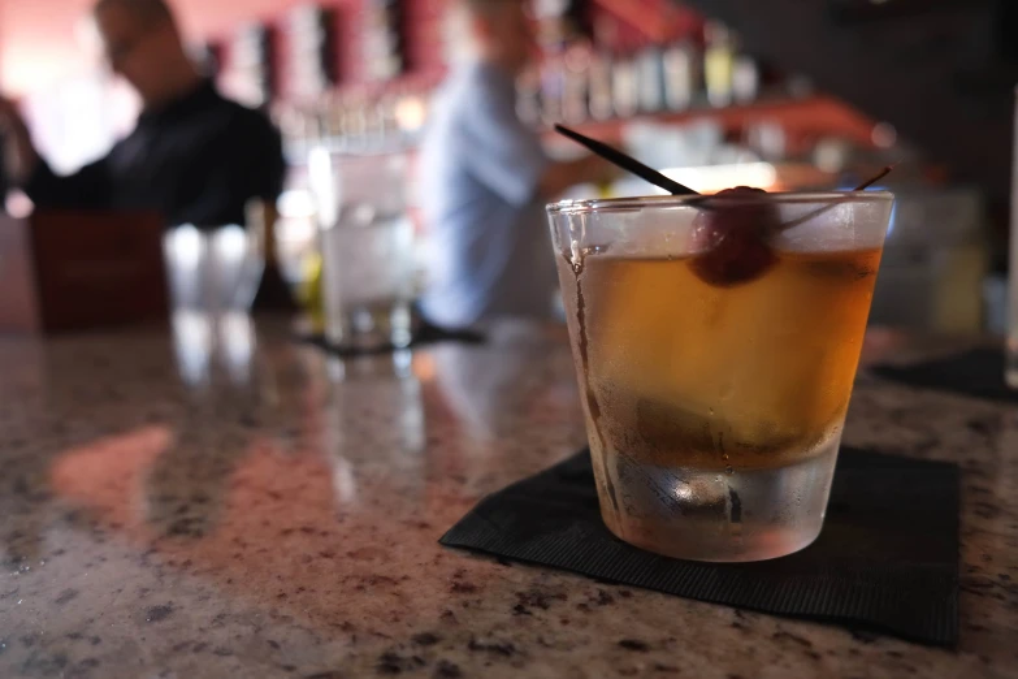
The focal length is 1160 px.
From this photo, how wide is the cherry garnish at 735,237? No need to be exact.
about 2 centimetres
